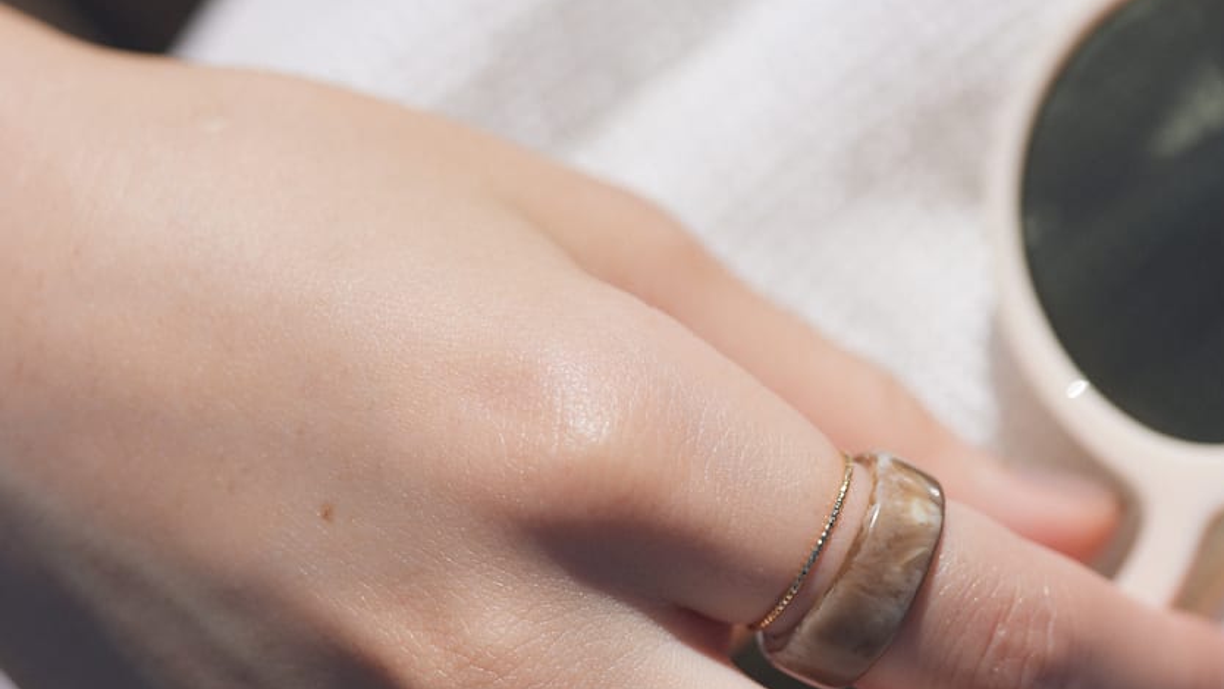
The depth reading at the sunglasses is 0.24 m.
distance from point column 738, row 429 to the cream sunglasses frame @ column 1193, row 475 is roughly 0.05 m
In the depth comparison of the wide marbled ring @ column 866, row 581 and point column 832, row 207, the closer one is the wide marbled ring @ column 866, row 581.
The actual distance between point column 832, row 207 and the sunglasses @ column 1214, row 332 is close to 0.05 m.
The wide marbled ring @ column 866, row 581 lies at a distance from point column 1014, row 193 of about 0.05 m.
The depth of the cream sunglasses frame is 0.24 m.
